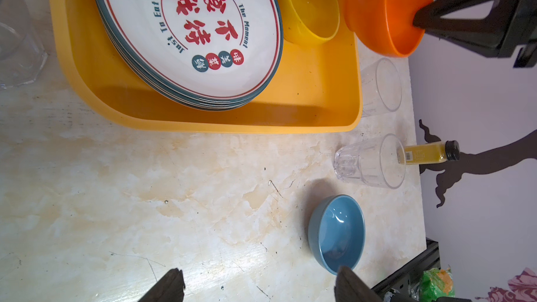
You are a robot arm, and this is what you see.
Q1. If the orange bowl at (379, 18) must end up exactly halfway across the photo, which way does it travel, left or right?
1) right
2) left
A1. 2) left

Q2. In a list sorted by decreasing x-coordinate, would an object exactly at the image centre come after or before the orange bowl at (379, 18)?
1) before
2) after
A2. 2) after

